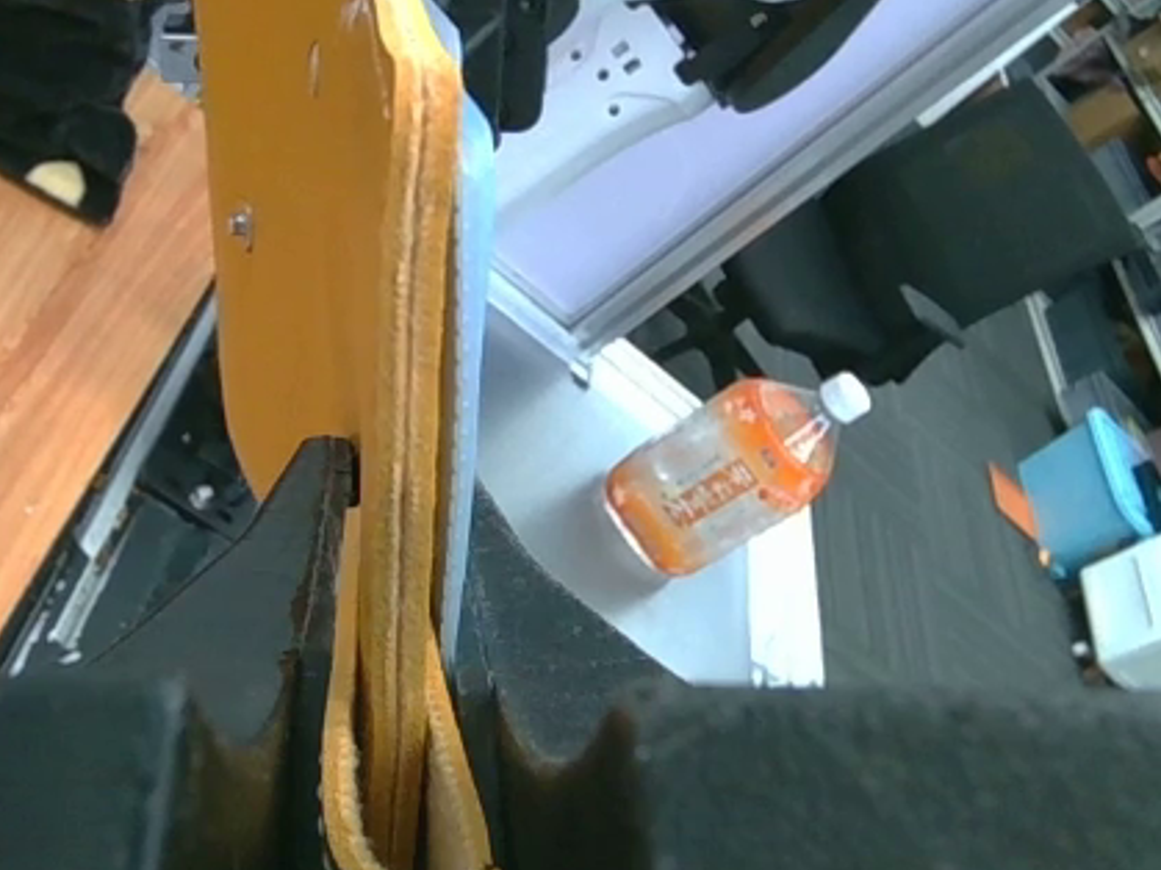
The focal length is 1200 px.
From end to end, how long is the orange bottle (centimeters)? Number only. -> 20.2
